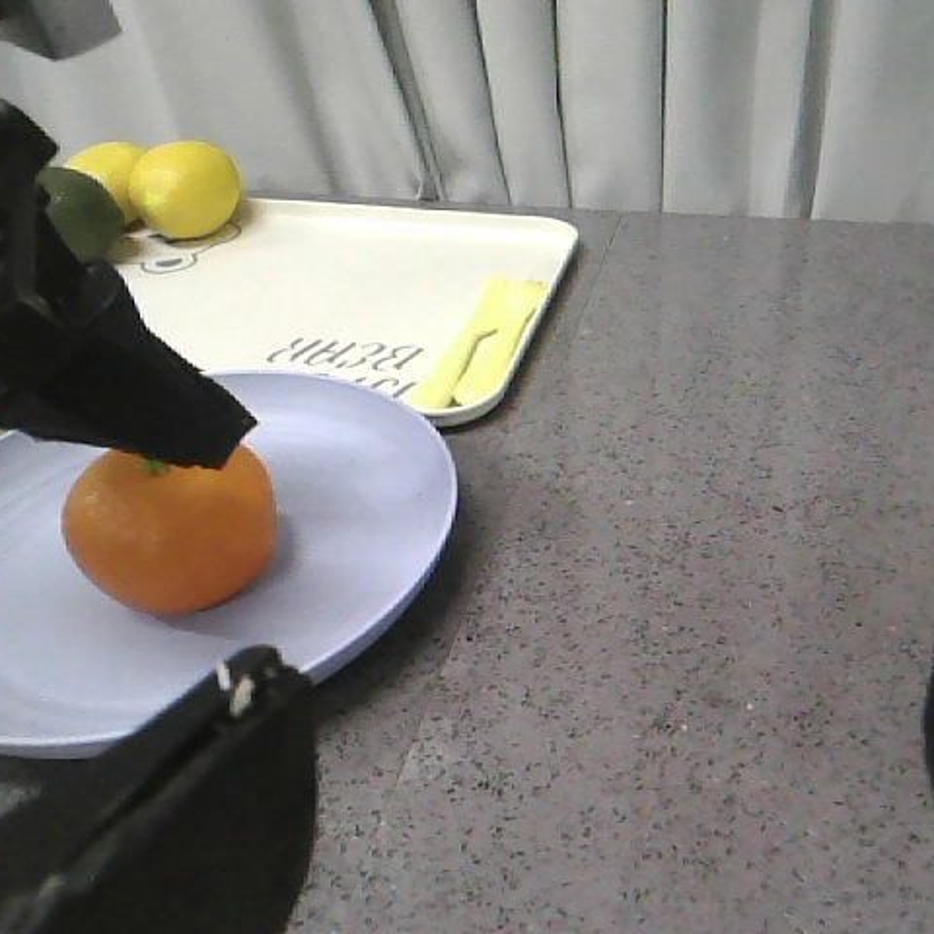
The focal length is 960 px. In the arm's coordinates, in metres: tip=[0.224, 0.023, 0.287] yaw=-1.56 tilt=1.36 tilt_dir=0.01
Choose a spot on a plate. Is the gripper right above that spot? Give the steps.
Plate: pixel (74, 666)
Going straight down, the gripper lands: below the image
Offset right in the image ≈ -0.202 m
Offset up in the image ≈ 0.176 m
Image right, in the arm's axes = (cos(yaw), sin(yaw)) = (cos(-1.56), sin(-1.56)) = (0.011, -1.000)
Image up, in the arm's axes = (-sin(yaw), cos(yaw)) = (1.000, 0.011)
Move = offset right × image right + offset up × image up = -0.202 × (0.011, -1.000) + 0.176 × (1.000, 0.011) = (0.174, 0.204) m
Goal = tip + move = (0.224, 0.023) + (0.174, 0.204) = (0.398, 0.227) m
Length of the move = √(0.174² + 0.204²) = 0.268 m
Lined up (within 0.02 m)? 0.268 ≥ 0.02, so no
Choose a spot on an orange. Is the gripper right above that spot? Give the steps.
Orange: pixel (168, 539)
Going straight down, the gripper lands: below the image
Offset right in the image ≈ -0.160 m
Offset up in the image ≈ 0.191 m
Image right, in the arm's axes = (cos(yaw), sin(yaw)) = (cos(-1.56), sin(-1.56)) = (0.011, -1.000)
Image up, in the arm's axes = (-sin(yaw), cos(yaw)) = (1.000, 0.011)
Move = offset right × image right + offset up × image up = -0.160 × (0.011, -1.000) + 0.191 × (1.000, 0.011) = (0.189, 0.162) m
Goal = tip + move = (0.224, 0.023) + (0.189, 0.162) = (0.413, 0.185) m
Length of the move = √(0.189² + 0.162²) = 0.249 m
Lined up (within 0.02 m)? 0.249 ≥ 0.02, so no
